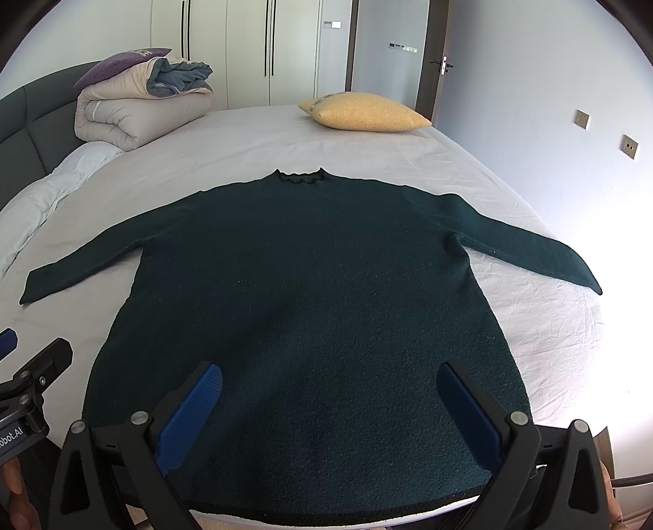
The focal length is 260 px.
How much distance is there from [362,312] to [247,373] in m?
0.12

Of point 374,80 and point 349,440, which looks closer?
point 349,440

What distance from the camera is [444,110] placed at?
71.55 inches

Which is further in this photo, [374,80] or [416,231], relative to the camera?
[374,80]

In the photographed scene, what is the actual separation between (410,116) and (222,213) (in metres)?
0.72

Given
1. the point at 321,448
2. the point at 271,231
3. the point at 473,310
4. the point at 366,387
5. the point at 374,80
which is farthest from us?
the point at 374,80

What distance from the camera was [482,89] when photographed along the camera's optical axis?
132.0cm

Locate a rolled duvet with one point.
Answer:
(131, 115)

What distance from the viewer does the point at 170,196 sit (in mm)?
449

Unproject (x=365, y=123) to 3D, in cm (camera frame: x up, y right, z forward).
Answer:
(45.7, 12.2, 75.0)

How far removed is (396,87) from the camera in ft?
7.53

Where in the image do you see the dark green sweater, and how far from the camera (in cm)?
(302,314), 24.8 cm

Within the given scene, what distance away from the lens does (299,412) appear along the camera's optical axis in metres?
0.18

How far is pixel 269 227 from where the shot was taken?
35.6 cm

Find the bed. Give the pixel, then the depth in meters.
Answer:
[412,161], 0.610 meters

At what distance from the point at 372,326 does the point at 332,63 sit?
2706mm

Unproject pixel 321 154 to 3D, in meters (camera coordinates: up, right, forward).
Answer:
(0.275, -0.012, 0.609)

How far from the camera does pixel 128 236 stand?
339 millimetres

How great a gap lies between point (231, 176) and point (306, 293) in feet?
1.22

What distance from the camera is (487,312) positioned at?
255mm

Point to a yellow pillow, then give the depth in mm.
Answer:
[365, 112], 727 mm
